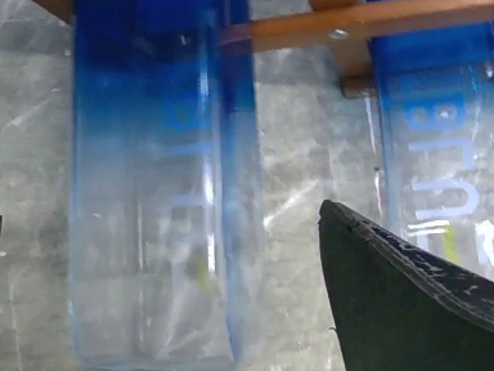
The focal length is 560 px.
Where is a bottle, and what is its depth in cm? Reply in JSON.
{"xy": [167, 232], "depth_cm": 18.9}
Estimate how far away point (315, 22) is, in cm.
24.6
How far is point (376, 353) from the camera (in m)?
0.106
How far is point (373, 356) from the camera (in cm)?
10.8
